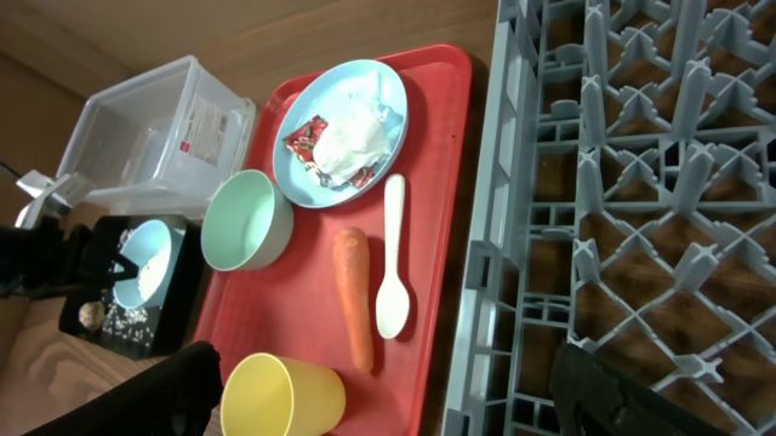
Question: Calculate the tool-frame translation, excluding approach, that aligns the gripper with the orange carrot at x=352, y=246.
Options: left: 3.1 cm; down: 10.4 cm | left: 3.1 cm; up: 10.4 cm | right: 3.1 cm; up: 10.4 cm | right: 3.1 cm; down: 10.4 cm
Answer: left: 3.1 cm; down: 10.4 cm

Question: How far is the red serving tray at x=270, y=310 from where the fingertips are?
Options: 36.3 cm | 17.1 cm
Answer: 36.3 cm

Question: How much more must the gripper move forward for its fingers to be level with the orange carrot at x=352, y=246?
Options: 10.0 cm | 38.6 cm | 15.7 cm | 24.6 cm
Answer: 24.6 cm

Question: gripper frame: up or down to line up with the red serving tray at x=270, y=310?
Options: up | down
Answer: down

